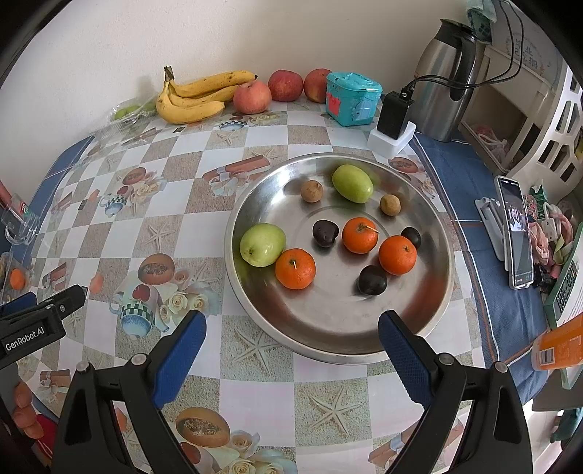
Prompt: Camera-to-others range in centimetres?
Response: Measured from the camera, the others are 20.4 cm away.

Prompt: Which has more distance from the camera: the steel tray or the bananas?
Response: Between the steel tray and the bananas, the one that lies farther from the camera is the bananas.

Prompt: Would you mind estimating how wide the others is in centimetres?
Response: The physical width of the others comes out to 3.6 cm.

